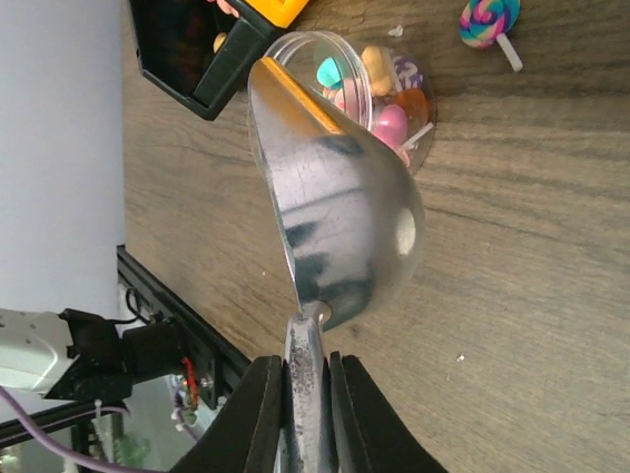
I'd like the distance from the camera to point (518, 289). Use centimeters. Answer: 20.0 centimeters
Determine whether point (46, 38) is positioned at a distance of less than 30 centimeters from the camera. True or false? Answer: False
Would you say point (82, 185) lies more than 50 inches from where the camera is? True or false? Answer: False
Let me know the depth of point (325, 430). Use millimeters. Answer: 81 millimeters
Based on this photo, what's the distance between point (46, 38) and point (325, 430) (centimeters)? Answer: 73.3 centimeters
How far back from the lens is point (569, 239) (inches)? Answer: 7.1 inches
